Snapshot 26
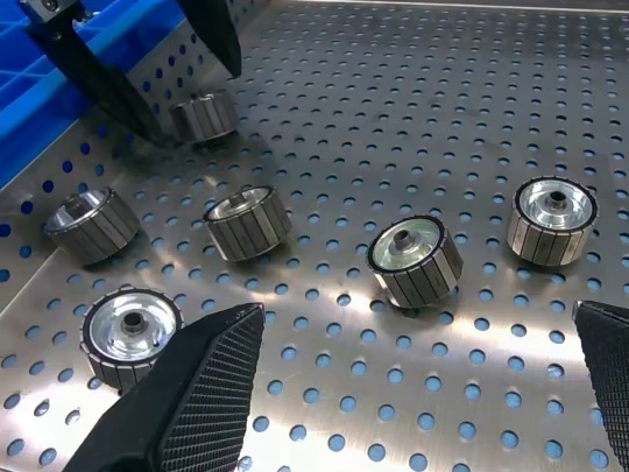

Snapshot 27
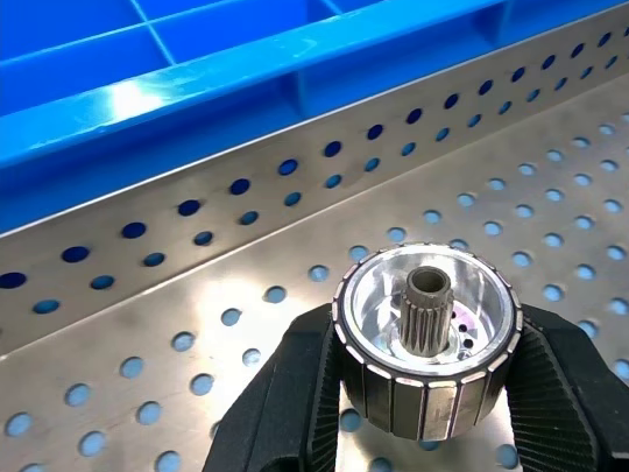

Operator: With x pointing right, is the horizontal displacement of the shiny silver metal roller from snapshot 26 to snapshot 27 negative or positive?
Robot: positive
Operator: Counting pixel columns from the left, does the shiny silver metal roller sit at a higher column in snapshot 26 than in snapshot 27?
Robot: no
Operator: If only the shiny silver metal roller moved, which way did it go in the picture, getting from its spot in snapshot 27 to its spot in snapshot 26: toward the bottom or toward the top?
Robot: toward the top
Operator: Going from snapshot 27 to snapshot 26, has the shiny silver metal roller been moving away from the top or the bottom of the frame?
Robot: the bottom
